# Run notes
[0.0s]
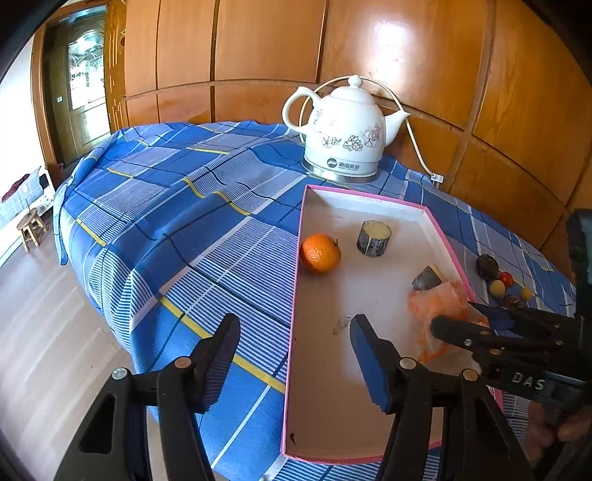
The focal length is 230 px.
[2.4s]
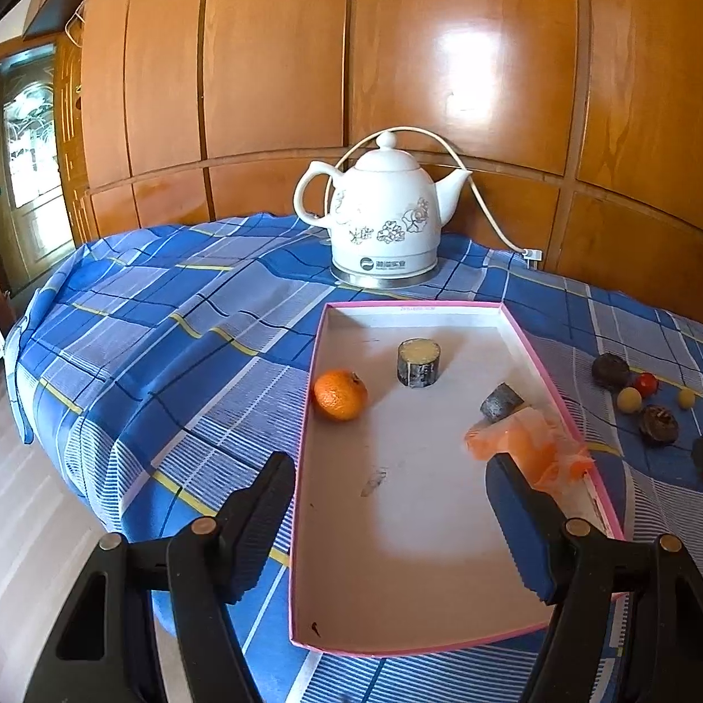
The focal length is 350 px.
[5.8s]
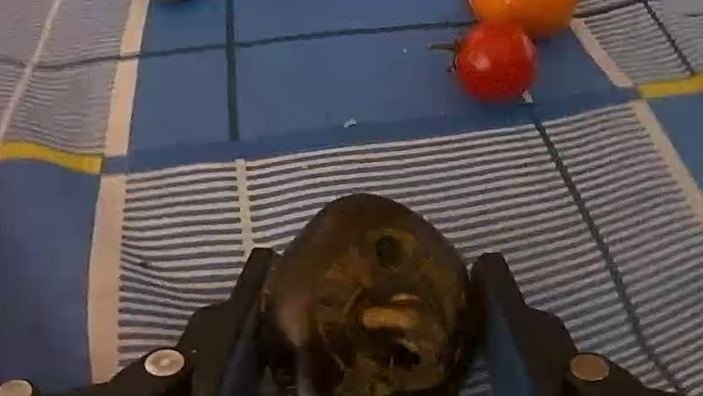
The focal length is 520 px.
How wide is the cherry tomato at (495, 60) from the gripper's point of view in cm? 2.7 cm
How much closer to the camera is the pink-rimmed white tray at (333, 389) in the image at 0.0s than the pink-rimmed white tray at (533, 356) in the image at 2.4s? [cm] 13.8 cm
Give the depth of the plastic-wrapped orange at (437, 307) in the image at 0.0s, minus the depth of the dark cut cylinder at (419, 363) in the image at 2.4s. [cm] -11.2 cm
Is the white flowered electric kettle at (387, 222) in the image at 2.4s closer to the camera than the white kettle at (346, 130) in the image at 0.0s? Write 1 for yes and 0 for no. 0
